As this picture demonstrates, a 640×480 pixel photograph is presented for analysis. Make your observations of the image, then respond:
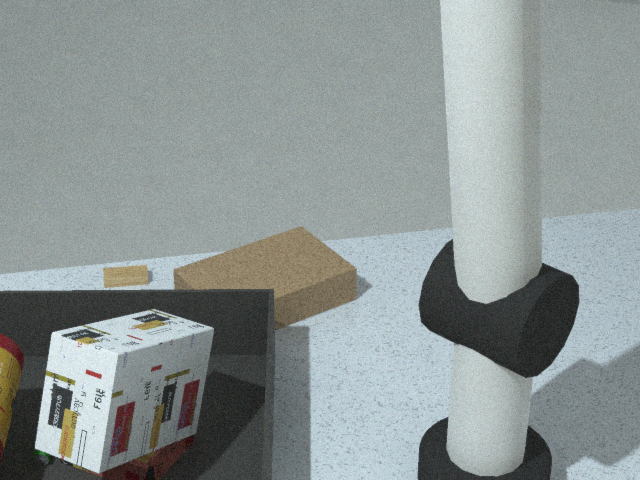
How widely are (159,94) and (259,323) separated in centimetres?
234.6

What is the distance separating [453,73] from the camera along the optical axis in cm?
77.5

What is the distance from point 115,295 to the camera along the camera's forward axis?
1.118 meters

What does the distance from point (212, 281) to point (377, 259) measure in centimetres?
20.0

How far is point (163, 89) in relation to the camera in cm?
342.7

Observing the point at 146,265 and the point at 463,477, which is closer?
the point at 463,477

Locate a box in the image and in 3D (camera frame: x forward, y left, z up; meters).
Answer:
(281, 268), at (1.219, 0.039, -0.029)

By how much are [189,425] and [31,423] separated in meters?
0.162

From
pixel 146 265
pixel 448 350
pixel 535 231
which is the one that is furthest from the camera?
pixel 146 265

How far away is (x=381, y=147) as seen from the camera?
3.118 m

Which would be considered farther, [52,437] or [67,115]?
[67,115]

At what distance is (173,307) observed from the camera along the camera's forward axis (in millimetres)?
1125

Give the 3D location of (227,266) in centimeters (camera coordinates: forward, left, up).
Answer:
(122.2, 9.3, -2.7)

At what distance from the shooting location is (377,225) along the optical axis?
2.780m

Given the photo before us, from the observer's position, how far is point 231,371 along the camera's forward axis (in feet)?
3.716

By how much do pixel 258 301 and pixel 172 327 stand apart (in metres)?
0.162

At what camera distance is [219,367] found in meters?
1.138

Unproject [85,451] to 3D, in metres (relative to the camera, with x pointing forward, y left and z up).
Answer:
(0.896, 0.172, -0.156)
